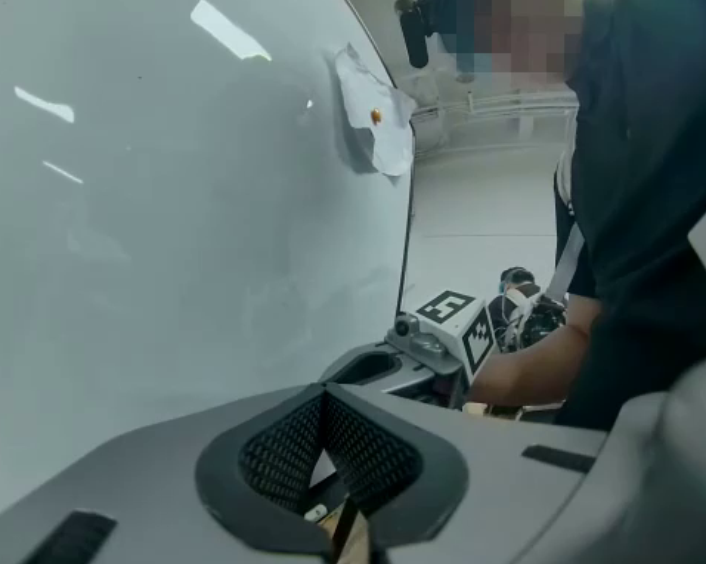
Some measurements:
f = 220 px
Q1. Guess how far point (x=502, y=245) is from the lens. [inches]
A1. 76.7 inches

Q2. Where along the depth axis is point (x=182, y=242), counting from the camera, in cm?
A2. 12.2 centimeters

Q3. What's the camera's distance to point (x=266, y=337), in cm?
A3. 19.2 centimeters

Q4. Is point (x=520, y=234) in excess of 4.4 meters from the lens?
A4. no

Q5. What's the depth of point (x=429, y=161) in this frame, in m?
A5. 2.481 meters

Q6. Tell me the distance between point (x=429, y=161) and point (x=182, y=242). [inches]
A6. 116.4 inches

